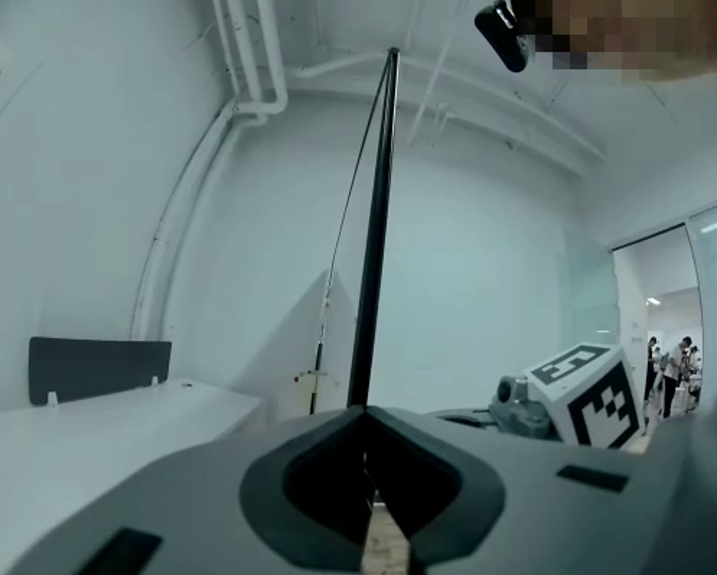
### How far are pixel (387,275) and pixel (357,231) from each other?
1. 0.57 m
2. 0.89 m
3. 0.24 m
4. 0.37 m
4

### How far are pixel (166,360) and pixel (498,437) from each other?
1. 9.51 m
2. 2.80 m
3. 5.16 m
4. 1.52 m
4

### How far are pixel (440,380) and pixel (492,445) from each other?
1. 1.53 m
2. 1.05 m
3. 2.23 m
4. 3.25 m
1

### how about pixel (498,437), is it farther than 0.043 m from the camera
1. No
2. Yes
2

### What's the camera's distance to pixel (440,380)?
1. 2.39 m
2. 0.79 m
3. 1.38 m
3

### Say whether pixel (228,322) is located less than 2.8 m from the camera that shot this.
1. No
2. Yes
2

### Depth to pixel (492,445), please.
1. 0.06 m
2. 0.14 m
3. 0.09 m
1

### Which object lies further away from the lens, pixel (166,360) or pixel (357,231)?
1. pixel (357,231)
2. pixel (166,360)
1

